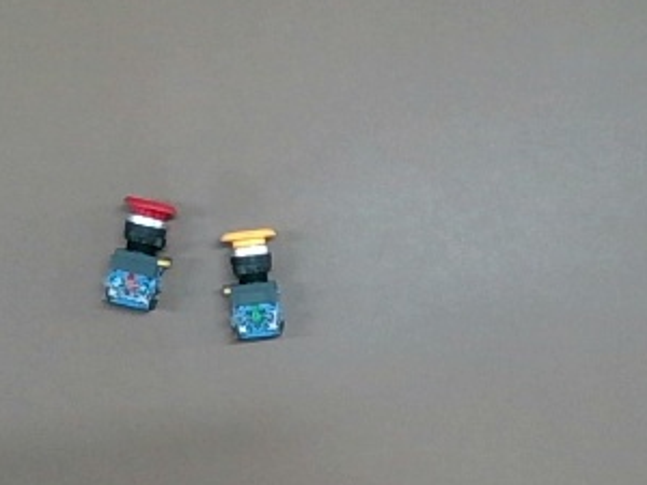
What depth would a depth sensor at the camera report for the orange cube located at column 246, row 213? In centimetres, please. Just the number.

not visible

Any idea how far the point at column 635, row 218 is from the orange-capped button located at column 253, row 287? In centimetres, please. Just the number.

28.8

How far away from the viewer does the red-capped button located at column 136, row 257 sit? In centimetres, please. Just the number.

59.2

